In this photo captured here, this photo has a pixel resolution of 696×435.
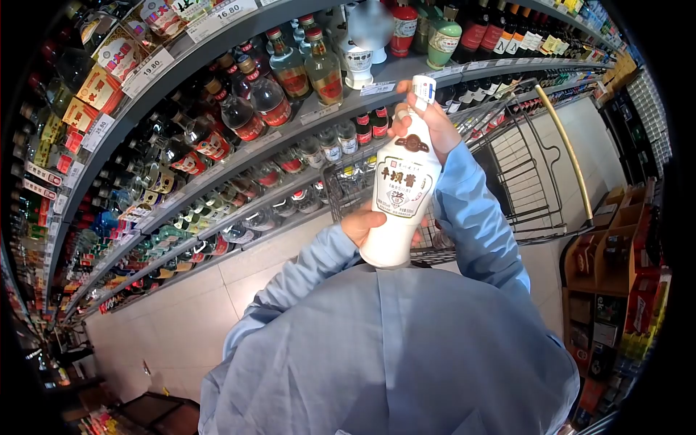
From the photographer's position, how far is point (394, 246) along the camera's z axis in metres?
0.29

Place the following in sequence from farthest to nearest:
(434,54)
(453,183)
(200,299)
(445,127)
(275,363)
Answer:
(200,299)
(434,54)
(453,183)
(445,127)
(275,363)

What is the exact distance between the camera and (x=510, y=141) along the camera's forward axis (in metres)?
0.53

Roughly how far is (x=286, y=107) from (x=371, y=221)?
1.252ft

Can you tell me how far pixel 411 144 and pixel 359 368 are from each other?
0.25 meters

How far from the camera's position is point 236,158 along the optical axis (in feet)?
1.84

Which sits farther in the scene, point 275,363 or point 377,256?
point 377,256

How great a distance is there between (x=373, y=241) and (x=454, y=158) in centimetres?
15.4

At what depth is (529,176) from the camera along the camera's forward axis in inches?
19.17

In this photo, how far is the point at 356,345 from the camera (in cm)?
19.4

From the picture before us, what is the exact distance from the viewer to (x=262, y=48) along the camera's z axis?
1.493ft

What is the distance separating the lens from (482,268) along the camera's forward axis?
0.28m

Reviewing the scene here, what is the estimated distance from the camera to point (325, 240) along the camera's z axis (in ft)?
1.14

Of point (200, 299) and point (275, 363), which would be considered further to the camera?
point (200, 299)

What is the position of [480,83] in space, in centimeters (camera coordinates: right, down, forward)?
(58.9, -53.6, 64.7)

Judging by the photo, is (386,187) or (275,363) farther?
(386,187)

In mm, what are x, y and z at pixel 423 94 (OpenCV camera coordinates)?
(106, -147, 228)

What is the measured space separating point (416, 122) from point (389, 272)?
7.50 inches

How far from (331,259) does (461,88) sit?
0.80m

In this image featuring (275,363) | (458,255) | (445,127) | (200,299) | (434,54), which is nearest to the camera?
(275,363)

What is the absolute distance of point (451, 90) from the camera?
25.12 inches

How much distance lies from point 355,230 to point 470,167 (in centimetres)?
18.5

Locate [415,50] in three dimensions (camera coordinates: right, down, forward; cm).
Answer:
(24.7, -51.5, 52.1)
